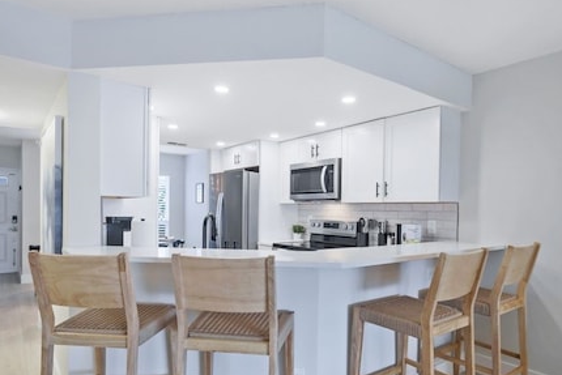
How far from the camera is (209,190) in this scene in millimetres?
5121

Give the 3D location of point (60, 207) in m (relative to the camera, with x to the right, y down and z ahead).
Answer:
(-1.39, 0.13, 2.44)

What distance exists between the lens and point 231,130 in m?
3.94

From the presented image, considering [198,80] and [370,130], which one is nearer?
[198,80]

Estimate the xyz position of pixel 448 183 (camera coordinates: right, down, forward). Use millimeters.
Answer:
(1329, -24, 3070)

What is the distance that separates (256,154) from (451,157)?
7.11 feet

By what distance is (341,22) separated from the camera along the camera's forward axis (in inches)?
84.7

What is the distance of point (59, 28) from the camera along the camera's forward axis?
88.7 inches

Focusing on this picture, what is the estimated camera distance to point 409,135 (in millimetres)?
3216

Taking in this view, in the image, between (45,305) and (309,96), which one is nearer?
(45,305)

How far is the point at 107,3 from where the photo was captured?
2.09 meters

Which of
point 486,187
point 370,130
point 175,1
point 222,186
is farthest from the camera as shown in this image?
point 222,186

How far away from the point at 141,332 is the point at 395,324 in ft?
4.09

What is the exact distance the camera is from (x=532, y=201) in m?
2.73

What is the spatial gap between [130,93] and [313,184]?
2.05m

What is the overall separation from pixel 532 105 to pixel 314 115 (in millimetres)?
1601

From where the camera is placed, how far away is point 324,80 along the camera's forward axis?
2416 mm

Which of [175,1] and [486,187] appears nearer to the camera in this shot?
[175,1]

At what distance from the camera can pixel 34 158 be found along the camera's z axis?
6204mm

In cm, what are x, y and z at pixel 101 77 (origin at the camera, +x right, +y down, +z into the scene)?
(-109, -66, 241)

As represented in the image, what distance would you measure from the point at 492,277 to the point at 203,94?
253 cm

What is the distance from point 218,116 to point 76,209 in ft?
4.87

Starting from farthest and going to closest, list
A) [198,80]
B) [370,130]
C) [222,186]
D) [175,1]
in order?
[222,186]
[370,130]
[198,80]
[175,1]
